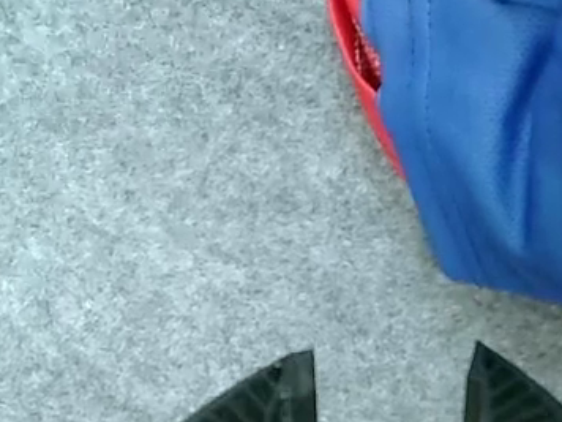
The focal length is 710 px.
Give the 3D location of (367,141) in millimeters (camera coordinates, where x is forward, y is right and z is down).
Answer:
(213, 26, -21)

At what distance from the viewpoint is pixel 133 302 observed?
23.3cm

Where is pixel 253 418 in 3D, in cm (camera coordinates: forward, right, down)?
(11.4, -0.4, 3.3)

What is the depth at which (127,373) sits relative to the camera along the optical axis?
0.774 feet

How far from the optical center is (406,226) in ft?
0.700

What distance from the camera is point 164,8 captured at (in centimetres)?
22.0

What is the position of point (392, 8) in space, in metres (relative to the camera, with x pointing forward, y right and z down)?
(0.181, 0.028, -0.051)

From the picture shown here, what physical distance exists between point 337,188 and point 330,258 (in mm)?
22

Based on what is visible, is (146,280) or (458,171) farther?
(146,280)

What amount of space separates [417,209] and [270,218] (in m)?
0.049

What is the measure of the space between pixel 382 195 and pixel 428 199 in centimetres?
2.7

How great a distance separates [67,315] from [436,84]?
14.0cm

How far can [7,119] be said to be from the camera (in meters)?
0.234

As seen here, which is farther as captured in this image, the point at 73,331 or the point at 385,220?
the point at 73,331

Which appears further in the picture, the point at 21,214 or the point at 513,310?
the point at 21,214

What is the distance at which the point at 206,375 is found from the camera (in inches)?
9.09

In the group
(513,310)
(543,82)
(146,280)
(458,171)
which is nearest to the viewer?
(543,82)

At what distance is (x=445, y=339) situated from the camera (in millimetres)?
214

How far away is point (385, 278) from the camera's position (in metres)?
0.216

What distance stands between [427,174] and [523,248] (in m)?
0.034

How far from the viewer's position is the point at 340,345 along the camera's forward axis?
0.221 meters

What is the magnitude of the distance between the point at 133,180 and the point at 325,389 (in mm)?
89

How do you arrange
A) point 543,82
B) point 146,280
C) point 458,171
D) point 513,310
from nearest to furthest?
point 543,82 → point 458,171 → point 513,310 → point 146,280
